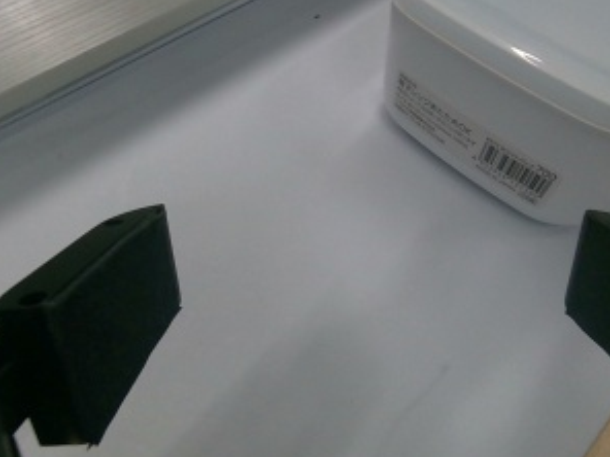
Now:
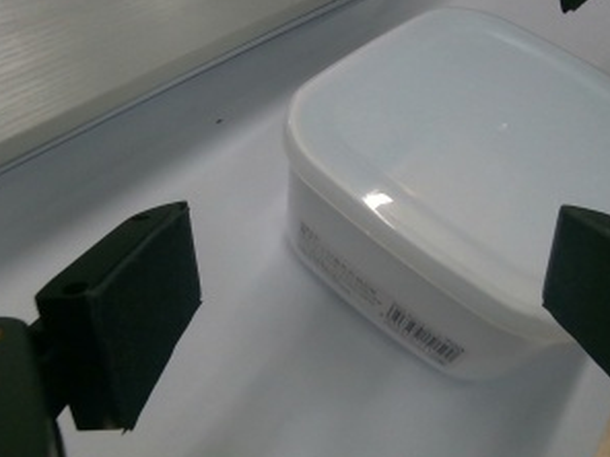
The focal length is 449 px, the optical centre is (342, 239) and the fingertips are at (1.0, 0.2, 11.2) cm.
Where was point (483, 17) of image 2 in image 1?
out of view
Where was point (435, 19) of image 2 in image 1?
out of view
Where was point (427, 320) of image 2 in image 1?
[520, 145]
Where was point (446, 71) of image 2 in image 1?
out of view
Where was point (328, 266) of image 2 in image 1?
[424, 116]
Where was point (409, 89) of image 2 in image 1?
out of view
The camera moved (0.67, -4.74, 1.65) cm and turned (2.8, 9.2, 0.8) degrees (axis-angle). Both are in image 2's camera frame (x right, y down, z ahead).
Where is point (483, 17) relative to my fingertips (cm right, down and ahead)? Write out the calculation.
Match in image 1: out of view, so can't triangulate
Depth by eye ≈ 18.0 cm
Right of the camera = (x − centre x) × depth ÷ focal length = (483 − 342) × 18.0 ÷ 449 = 5.7 cm
Down from the camera = (y − centre y) × depth ÷ focal length = (17 − 239) × 18.0 ÷ 449 = -8.9 cm
From the fingertips = (right, down, depth) − fingertips = (5.7, -8.9, 18.0) − (1.0, 0.2, 11.2) = (4.7, -9.1, 6.8) cm
Between the fingers? no
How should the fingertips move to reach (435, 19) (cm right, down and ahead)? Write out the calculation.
Match in image 1: out of view, so can't triangulate
Depth by eye ≈ 17.1 cm
Right of the camera = (x − centre x) × depth ÷ focal length = (435 − 342) × 17.1 ÷ 449 = 3.5 cm
Down from the camera = (y − centre y) × depth ÷ focal length = (19 − 239) × 17.1 ÷ 449 = -8.4 cm
From the fingertips = (right, down, depth) − fingertips = (3.5, -8.4, 17.1) − (1.0, 0.2, 11.2) = (2.5, -8.6, 5.9) cm
Between the fingers? no
